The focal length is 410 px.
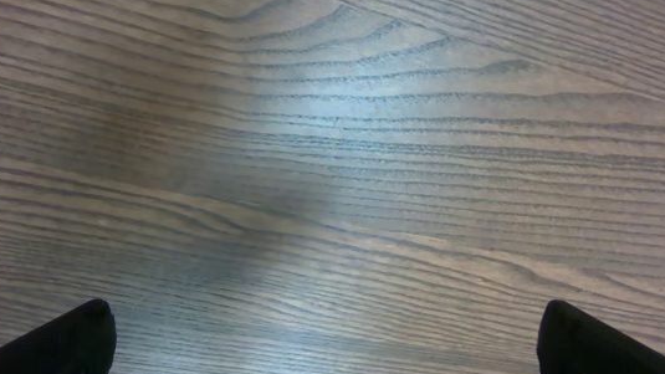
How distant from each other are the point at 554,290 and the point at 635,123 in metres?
0.122

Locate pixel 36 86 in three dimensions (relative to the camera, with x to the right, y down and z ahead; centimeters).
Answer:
(-15.1, -5.1, 19.9)

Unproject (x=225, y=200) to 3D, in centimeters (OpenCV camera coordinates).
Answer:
(-6.1, 0.8, 22.7)

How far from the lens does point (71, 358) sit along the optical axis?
0.258 ft

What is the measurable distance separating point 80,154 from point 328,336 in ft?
0.581

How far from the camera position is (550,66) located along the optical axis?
24.9 centimetres

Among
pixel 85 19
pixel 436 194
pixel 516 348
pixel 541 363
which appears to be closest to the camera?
pixel 541 363

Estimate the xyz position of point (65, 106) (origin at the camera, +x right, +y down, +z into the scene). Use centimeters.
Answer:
(-13.9, -4.2, 20.3)

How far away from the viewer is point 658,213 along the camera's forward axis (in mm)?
283

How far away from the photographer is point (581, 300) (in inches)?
11.16

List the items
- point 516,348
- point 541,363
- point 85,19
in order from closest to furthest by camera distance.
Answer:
point 541,363, point 85,19, point 516,348

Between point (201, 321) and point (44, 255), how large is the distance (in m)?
0.093

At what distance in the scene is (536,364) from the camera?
8.7 cm

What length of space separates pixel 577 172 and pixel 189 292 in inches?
10.01

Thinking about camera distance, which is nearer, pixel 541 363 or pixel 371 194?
pixel 541 363

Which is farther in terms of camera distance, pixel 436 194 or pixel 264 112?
pixel 436 194

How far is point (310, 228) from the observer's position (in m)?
0.239

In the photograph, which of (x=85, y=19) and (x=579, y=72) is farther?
(x=579, y=72)

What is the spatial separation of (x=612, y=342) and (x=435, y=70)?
0.625 ft

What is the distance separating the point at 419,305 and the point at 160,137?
0.186 m

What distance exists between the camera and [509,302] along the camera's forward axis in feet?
0.896

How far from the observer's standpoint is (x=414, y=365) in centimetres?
26.8

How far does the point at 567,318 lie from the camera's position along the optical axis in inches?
3.22
